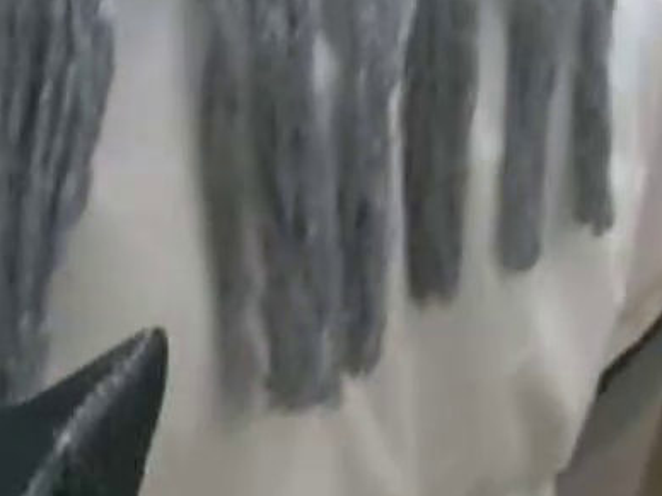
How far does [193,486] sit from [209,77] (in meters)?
0.07

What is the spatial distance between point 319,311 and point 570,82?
0.15 m

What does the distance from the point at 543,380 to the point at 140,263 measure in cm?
20.8

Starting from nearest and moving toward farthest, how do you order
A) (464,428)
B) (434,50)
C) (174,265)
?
(174,265) → (434,50) → (464,428)

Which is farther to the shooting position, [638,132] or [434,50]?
[638,132]

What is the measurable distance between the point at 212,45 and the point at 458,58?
0.10m

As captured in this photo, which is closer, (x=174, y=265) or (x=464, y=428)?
(x=174, y=265)

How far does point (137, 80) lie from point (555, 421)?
0.797ft

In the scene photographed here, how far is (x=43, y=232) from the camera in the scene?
13.6 centimetres

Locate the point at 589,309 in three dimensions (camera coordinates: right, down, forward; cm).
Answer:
(10.8, 1.9, 34.2)

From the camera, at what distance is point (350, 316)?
0.21 metres

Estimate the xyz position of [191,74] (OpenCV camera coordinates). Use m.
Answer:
(-0.026, -0.024, 0.160)

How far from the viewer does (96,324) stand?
149mm

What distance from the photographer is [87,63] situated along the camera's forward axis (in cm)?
14.0

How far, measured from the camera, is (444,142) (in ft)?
0.80

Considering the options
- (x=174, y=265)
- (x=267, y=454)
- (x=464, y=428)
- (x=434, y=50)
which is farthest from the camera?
(x=464, y=428)

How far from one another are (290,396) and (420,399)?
82 mm

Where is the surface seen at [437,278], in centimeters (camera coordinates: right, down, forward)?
(3.2, 0.7, 25.1)

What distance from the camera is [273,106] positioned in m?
0.18

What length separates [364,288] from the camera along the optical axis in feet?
0.69

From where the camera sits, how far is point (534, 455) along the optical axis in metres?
0.34

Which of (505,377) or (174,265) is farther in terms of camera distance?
(505,377)

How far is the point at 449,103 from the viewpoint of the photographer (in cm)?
24.2
